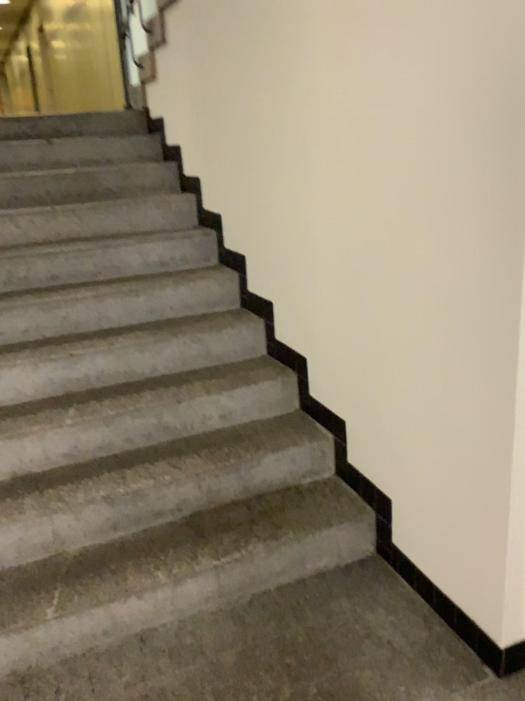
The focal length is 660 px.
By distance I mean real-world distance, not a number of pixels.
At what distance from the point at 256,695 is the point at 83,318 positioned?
5.64 feet

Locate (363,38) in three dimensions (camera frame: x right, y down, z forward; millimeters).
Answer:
(281, -866, 1828)

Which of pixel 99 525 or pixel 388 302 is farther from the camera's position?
pixel 99 525

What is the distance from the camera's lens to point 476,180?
1508mm

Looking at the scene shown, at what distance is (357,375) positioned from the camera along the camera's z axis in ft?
7.35

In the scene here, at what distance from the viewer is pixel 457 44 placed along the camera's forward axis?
4.89 feet

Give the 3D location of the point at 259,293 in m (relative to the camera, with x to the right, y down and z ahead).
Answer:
(-0.01, -0.25, 2.92)

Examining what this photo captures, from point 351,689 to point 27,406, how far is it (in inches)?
59.1

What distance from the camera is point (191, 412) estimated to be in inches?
102

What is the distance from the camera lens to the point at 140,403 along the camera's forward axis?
260cm

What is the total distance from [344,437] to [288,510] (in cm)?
33

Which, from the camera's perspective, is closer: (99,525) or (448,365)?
(448,365)

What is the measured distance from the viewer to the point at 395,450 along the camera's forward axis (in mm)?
2088

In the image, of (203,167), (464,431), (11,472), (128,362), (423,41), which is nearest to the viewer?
(423,41)

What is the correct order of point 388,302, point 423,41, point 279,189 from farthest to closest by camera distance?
point 279,189 > point 388,302 > point 423,41

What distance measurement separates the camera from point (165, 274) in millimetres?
3252

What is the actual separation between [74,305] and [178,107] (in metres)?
1.32

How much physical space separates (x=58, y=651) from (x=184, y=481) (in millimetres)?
649

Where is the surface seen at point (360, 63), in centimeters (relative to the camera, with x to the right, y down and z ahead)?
(28, -81, 186)

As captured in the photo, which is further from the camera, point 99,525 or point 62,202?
point 62,202

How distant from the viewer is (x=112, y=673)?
186 centimetres

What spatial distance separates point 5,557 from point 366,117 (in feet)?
5.71

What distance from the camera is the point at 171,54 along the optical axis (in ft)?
11.6
